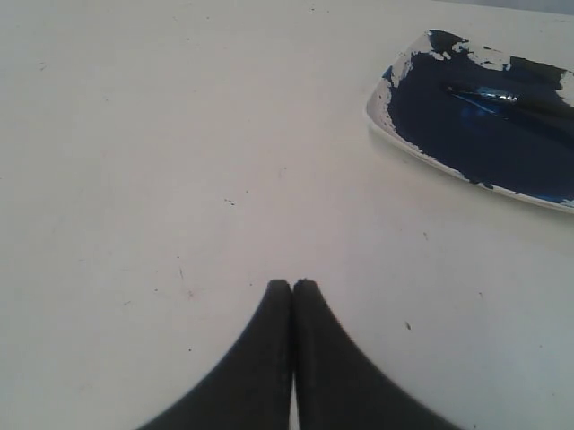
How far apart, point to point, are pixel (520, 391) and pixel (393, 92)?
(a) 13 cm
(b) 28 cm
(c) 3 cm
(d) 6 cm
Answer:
(b)
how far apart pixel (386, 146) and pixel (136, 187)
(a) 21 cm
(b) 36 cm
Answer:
(a)
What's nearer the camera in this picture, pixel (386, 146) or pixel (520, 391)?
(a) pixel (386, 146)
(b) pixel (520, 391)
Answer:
(b)
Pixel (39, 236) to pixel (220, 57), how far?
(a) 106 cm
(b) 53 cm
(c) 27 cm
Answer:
(c)
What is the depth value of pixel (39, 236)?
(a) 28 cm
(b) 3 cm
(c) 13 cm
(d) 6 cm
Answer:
(a)
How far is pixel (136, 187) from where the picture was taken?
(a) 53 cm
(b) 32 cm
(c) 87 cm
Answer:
(b)
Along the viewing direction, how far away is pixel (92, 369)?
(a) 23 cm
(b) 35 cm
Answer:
(a)
